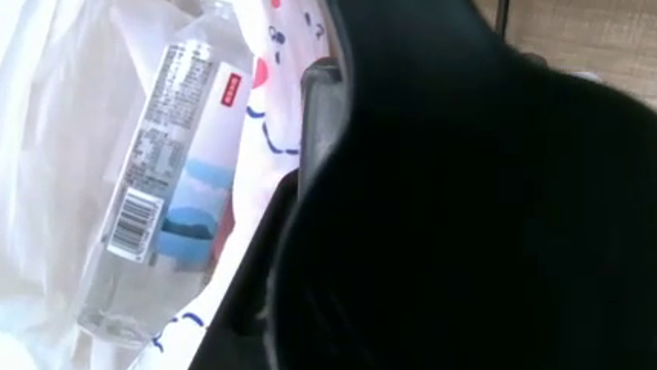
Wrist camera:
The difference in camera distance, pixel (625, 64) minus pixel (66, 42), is -5 in.
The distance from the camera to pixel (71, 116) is 12 in.
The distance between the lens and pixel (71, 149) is 12 in.
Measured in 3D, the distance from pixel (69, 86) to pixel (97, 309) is 6 in.
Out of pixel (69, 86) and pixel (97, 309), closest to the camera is pixel (97, 309).
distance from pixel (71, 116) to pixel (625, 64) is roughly 12 in
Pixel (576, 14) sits 8 in from the camera.
